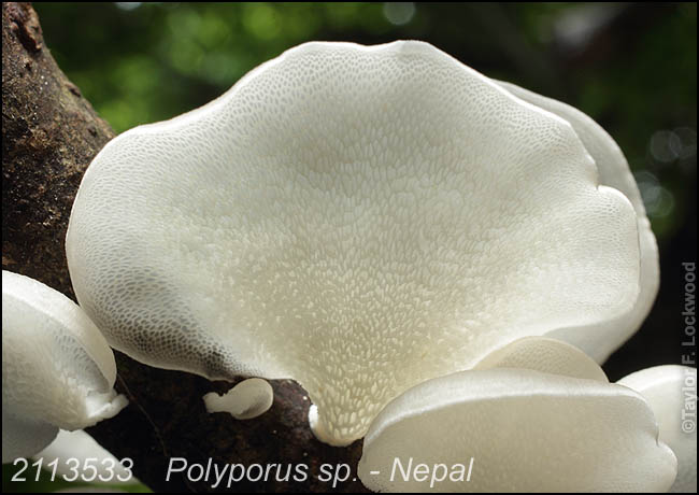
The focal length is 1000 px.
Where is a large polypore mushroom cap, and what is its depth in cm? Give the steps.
Position in the image: (346, 227)
Endpoints: (67, 244), (635, 214)
Size in the image = √((635 - 67)² + (244 - 214)²) = 569 px
Real size ≈ 7.8 cm
Depth = focal length · real size / size in the image = 1000 · 7.8 / 569 = 13.7 cm
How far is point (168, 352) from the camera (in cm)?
13.6
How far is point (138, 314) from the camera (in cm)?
13.3
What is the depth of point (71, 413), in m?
0.131
